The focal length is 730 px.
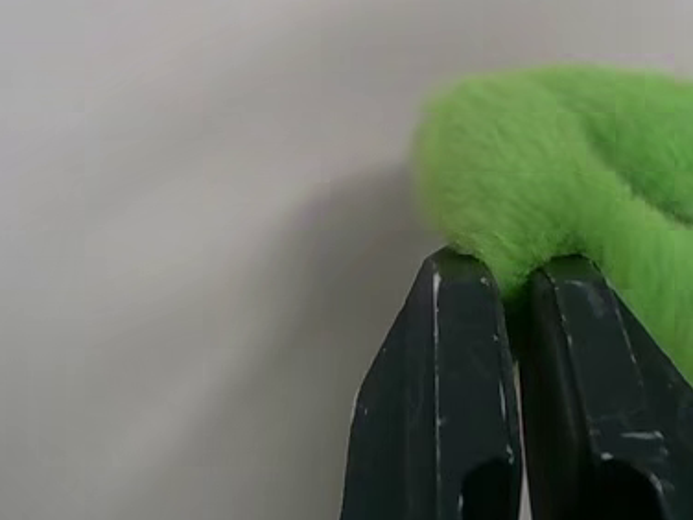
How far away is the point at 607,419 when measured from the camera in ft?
0.20

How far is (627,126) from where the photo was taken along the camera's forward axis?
9.8 cm

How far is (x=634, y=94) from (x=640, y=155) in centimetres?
1.1

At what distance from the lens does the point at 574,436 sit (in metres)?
0.06

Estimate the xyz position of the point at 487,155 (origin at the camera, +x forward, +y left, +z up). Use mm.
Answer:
(94, -19, 14)

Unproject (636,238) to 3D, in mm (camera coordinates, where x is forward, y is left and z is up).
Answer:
(88, -37, 3)

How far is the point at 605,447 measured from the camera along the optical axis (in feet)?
0.20

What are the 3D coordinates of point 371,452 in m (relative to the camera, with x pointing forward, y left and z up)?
(0.064, -0.002, -0.016)

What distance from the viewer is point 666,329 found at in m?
0.09

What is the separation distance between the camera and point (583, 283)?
80mm

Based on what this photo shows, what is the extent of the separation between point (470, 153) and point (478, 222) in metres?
0.01

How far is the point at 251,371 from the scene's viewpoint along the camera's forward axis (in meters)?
0.14

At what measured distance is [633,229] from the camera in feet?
0.29

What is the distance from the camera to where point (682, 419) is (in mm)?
63
